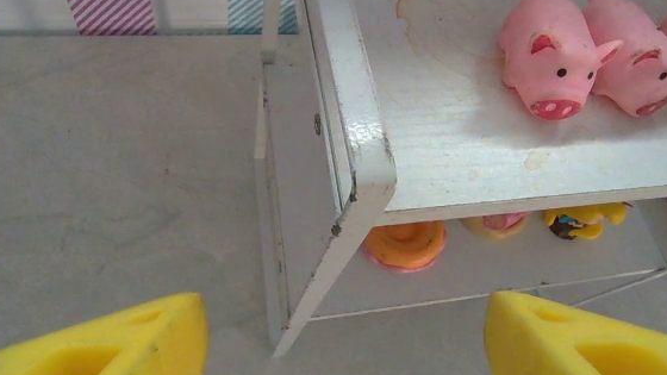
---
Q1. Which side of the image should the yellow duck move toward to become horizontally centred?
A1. Left

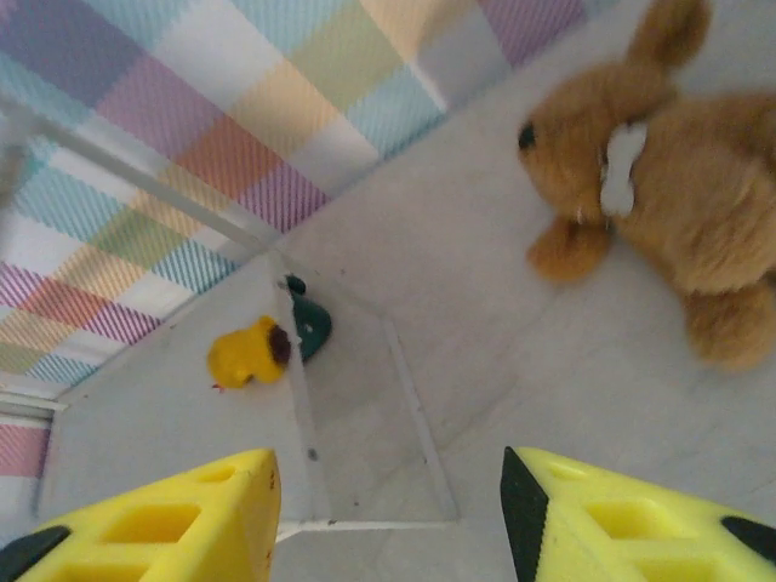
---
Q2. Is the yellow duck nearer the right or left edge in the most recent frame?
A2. Left

